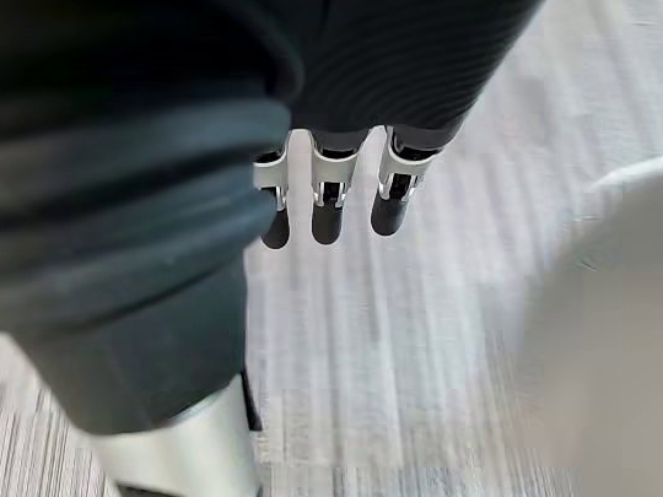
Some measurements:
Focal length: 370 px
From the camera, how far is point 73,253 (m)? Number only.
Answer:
0.049
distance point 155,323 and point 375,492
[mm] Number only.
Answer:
587
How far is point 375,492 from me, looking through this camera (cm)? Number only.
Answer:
52.7
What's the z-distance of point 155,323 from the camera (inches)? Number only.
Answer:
2.3
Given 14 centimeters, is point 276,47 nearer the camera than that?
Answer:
yes
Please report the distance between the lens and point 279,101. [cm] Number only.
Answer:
6.8
